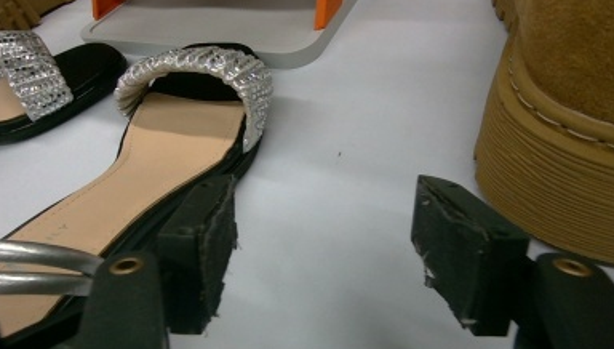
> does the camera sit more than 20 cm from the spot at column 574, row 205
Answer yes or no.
No
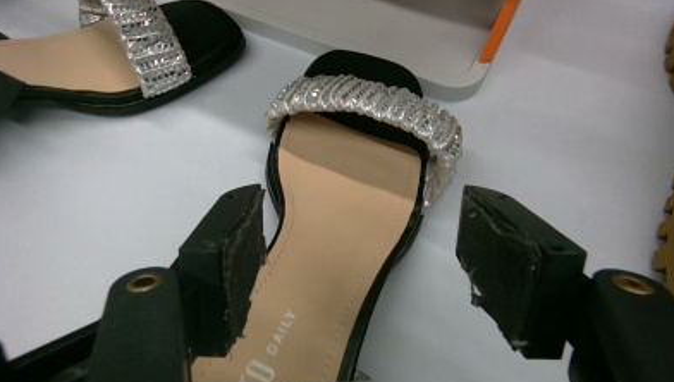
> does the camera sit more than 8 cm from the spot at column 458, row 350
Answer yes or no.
Yes
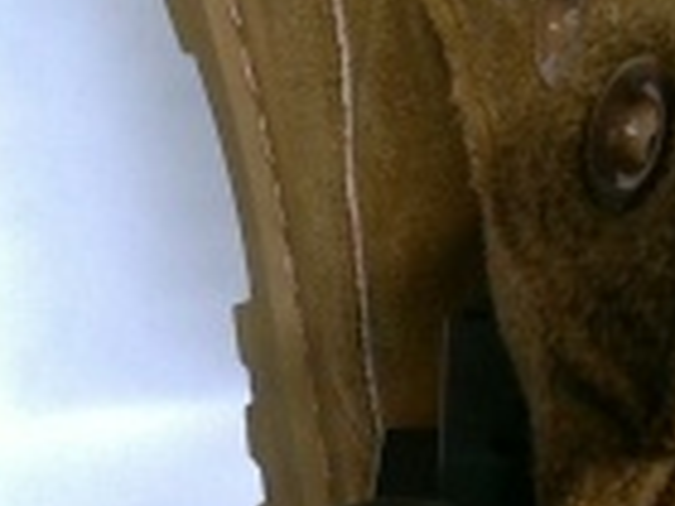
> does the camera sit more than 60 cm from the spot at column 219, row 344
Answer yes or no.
No
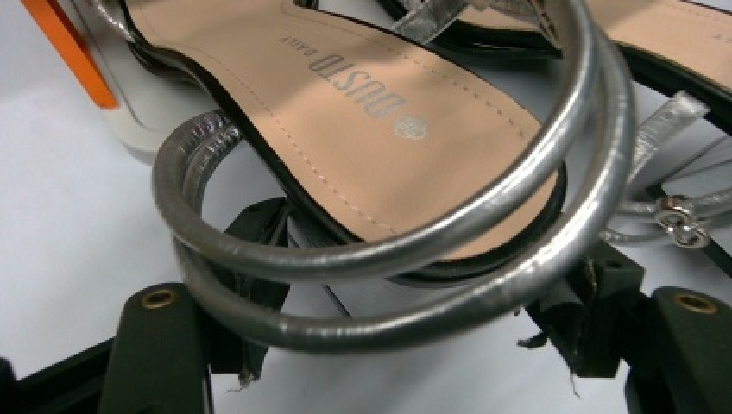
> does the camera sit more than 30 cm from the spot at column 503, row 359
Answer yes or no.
No
